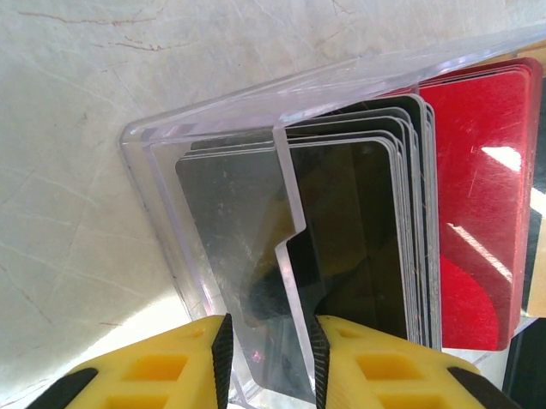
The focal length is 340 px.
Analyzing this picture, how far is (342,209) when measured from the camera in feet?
0.238

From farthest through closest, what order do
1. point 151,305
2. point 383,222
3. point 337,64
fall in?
point 337,64
point 151,305
point 383,222

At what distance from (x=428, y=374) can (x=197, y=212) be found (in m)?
0.064

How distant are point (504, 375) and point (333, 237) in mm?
374

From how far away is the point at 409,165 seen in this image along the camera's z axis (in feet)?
0.221

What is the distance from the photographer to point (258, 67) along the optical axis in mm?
106

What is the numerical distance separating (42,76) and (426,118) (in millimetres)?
84

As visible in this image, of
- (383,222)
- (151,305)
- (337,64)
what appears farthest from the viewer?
(337,64)

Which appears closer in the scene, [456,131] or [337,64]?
[456,131]

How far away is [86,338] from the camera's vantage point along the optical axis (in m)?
0.091

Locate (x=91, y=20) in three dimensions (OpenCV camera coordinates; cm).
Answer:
(-4.3, -4.3, 7.8)

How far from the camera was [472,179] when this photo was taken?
0.281 feet

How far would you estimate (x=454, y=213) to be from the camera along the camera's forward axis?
9.1 centimetres

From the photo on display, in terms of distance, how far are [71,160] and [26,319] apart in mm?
41

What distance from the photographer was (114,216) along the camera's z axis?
3.53 inches

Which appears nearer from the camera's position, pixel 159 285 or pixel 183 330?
pixel 183 330

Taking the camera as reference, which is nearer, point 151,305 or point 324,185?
point 324,185

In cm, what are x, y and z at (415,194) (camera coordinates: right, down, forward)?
(2.9, -0.2, 7.0)

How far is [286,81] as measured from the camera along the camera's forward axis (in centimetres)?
11.4

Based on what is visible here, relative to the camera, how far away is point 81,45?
0.078 m

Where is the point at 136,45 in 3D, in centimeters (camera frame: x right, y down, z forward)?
(-3.5, -4.0, 8.5)

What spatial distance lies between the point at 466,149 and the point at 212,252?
0.235ft

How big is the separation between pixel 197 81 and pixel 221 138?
2.8cm
